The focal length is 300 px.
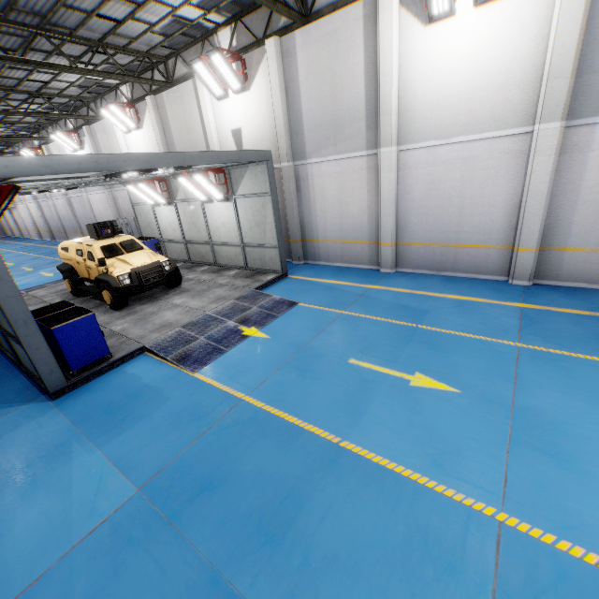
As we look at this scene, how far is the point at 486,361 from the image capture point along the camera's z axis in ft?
18.8

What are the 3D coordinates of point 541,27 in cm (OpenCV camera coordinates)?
(549, -617, 680)

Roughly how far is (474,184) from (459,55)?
129 inches

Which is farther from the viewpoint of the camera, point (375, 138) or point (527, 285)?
point (375, 138)

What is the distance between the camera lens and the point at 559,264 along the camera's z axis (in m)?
8.22

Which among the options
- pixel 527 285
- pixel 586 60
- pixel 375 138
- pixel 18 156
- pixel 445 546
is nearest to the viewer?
pixel 445 546

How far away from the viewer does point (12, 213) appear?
37312 millimetres

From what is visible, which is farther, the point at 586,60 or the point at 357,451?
the point at 586,60

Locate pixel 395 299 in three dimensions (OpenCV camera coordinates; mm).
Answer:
(2800, 14, 8742)

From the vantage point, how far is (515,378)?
5238mm

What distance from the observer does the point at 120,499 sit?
4000 millimetres

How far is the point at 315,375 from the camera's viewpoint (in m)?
5.94

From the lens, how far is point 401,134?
30.2 ft

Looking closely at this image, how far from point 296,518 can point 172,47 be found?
17.0 meters

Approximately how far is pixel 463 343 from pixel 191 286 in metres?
9.21

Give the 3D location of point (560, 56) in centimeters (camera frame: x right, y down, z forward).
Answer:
(579, -539, 665)

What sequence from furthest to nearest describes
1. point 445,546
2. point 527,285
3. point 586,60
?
point 527,285
point 586,60
point 445,546

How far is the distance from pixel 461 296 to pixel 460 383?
397cm

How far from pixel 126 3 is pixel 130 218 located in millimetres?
12269

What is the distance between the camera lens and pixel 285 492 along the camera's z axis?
3.83m

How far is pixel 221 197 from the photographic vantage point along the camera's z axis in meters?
11.8

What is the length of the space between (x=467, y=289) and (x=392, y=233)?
3043 millimetres
